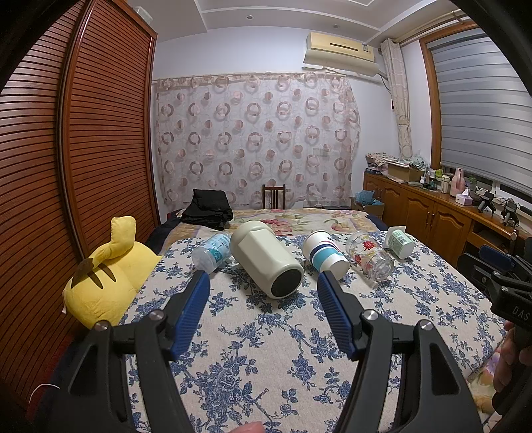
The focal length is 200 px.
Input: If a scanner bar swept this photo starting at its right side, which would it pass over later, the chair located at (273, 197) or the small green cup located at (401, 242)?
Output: the chair
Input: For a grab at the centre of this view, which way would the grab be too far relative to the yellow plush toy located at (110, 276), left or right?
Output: right
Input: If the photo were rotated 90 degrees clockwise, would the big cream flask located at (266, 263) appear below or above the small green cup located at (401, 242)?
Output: above
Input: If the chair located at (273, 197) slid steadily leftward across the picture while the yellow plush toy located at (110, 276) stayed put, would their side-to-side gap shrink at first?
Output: yes
